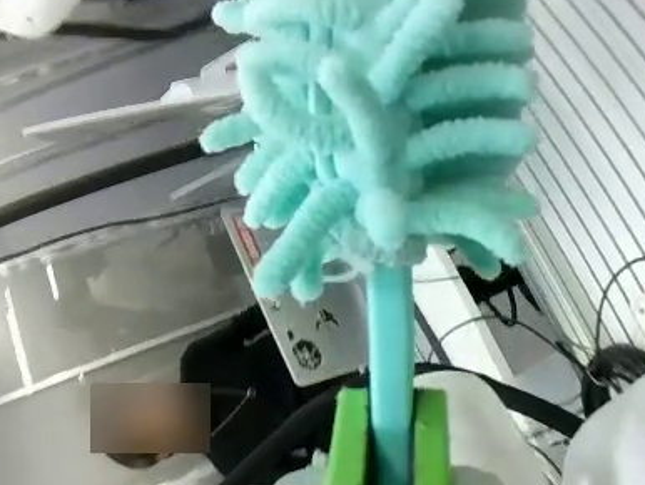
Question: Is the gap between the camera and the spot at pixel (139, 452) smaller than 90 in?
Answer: yes

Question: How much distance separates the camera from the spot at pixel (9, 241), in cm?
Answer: about 276.3 cm

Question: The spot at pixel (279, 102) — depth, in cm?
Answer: about 11.5 cm

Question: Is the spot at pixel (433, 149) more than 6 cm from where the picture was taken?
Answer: yes

